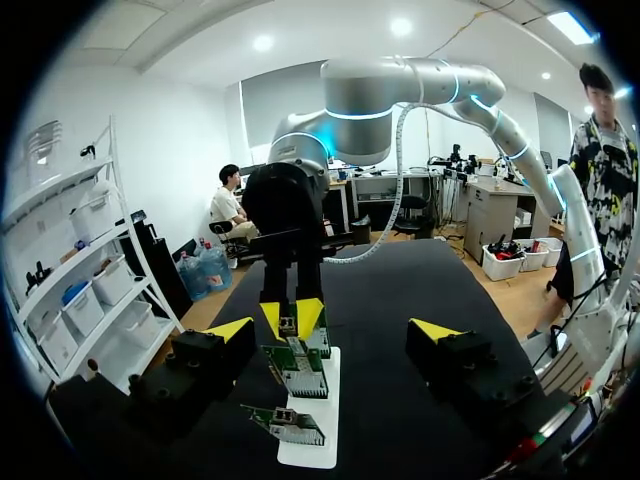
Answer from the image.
Measured from the camera, pixel <222, 208> is 198.5 centimetres away.
From the viewpoint of this photo, pixel <187, 342> is 6.0 centimetres away.
The Euclidean distance from pixel <370, 144> to pixel <440, 210> measures 272.5 centimetres.
From pixel <222, 208> to pixel <323, 120> it is 205.2 centimetres.
The depth of pixel <306, 400> is 26.2 centimetres.
Measured from the camera, the farther of pixel <504, 235> and pixel <370, 144> is pixel <504, 235>.
